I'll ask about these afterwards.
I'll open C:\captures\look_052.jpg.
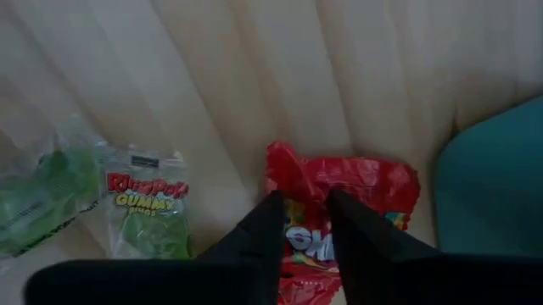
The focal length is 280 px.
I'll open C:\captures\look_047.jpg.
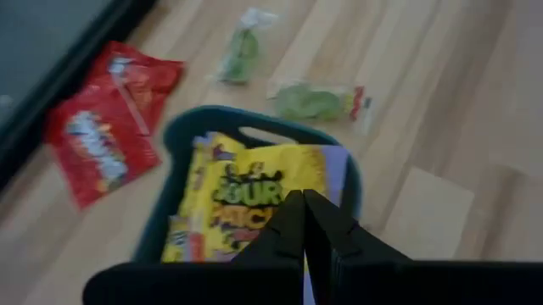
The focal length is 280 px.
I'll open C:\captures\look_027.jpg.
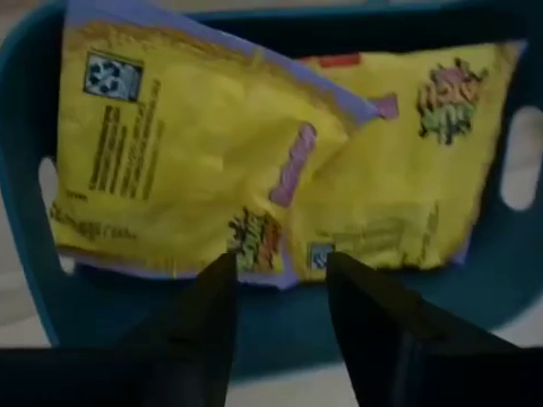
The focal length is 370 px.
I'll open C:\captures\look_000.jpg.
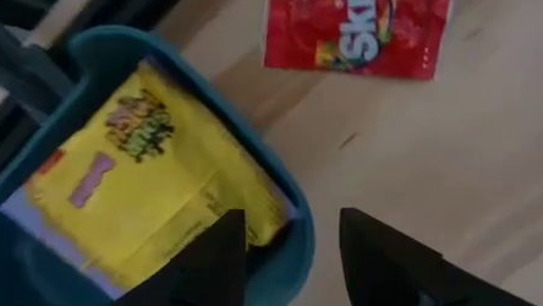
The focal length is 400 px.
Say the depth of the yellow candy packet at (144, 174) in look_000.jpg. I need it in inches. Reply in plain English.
The estimated depth of the yellow candy packet at (144, 174) in look_000.jpg from the camera is 5.4 in.
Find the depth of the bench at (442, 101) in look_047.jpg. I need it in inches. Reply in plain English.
Measured from the camera, the bench at (442, 101) in look_047.jpg is 7.7 in away.
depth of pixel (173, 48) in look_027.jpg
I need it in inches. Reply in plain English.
The distance between the camera and pixel (173, 48) in look_027.jpg comes out to 3.7 in.
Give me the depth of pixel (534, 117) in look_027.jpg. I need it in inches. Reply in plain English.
The camera sees pixel (534, 117) in look_027.jpg at a depth of 6.9 in.
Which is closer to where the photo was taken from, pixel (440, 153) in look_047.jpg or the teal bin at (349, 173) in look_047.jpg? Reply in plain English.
Depth-wise, of pixel (440, 153) in look_047.jpg and the teal bin at (349, 173) in look_047.jpg, the nearer is the teal bin at (349, 173) in look_047.jpg.
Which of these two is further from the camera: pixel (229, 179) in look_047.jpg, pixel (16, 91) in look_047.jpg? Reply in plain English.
When pixel (229, 179) in look_047.jpg and pixel (16, 91) in look_047.jpg are compared by camera distance, the farther is pixel (16, 91) in look_047.jpg.
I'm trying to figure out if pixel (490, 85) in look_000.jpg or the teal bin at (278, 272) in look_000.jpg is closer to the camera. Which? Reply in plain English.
Checking pixel (490, 85) in look_000.jpg against the teal bin at (278, 272) in look_000.jpg, the one with less depth is the teal bin at (278, 272) in look_000.jpg.
